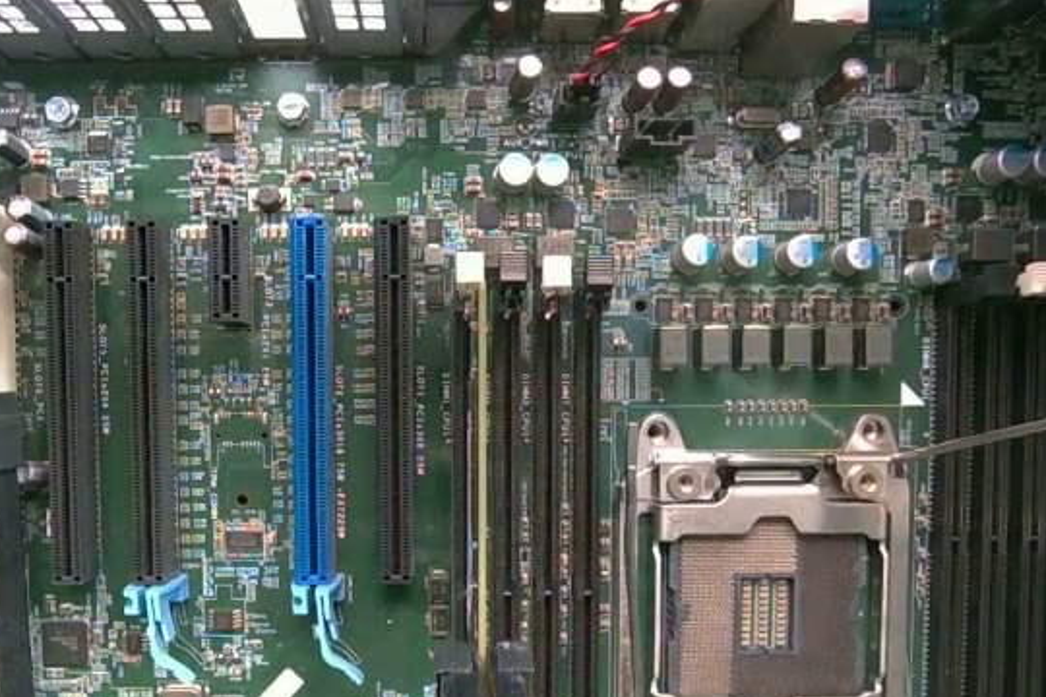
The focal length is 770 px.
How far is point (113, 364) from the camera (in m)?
0.199
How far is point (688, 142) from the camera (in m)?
0.186
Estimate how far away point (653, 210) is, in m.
0.198
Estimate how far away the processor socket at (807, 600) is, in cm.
20.6
